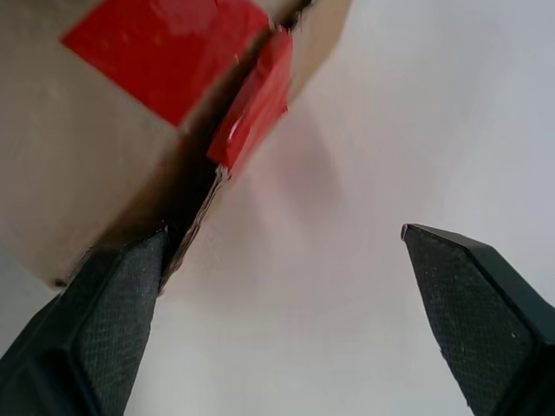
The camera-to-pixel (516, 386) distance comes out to 6 centimeters.
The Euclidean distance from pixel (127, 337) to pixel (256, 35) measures 8 centimeters.
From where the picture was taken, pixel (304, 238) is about 14 centimeters away.
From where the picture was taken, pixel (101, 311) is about 6 centimeters away.
